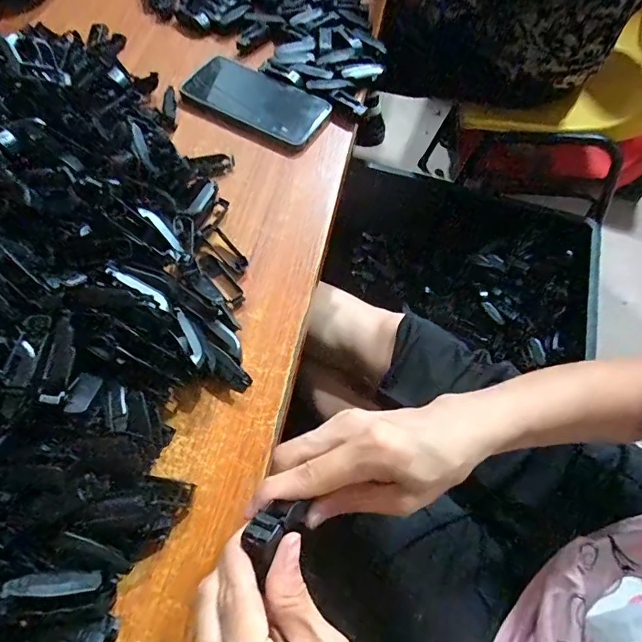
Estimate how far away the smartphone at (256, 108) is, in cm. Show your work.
Opposite edges: (193, 73), (320, 127)
True span across the line of sight ≈ 15.3 cm
Apparent span = √((320 - 193)² + (127 - 73)²) = 138 px
Focal length ≈ 430 px
Depth = focal length · true span / apparent span = 430 · 15.3 / 138 = 47.7 cm
